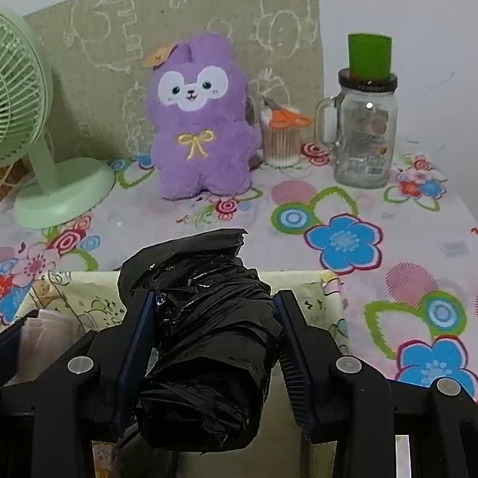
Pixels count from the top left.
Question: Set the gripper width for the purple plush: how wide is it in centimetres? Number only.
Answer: 12.0

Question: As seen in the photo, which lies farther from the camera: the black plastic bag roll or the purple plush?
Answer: purple plush

